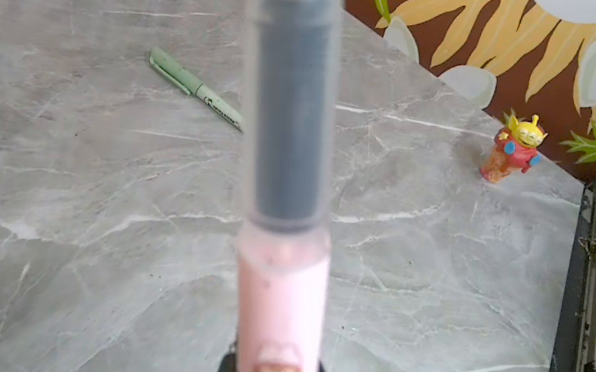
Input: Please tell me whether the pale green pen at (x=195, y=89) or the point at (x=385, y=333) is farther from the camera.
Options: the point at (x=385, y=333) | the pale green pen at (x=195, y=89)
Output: the pale green pen at (x=195, y=89)
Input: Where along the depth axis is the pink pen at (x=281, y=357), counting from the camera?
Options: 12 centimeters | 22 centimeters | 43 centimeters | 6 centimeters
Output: 6 centimeters
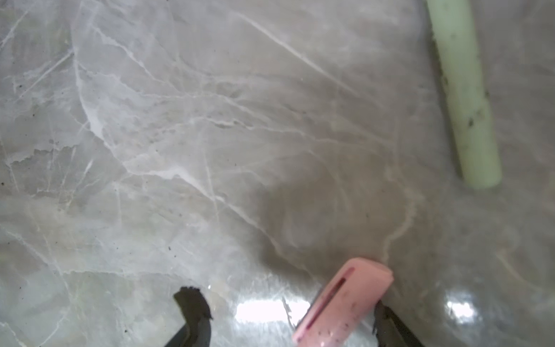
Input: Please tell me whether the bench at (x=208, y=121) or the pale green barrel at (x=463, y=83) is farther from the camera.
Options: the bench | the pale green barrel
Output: the bench
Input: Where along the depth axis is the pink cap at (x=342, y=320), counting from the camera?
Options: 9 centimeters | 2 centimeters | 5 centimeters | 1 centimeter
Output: 9 centimeters
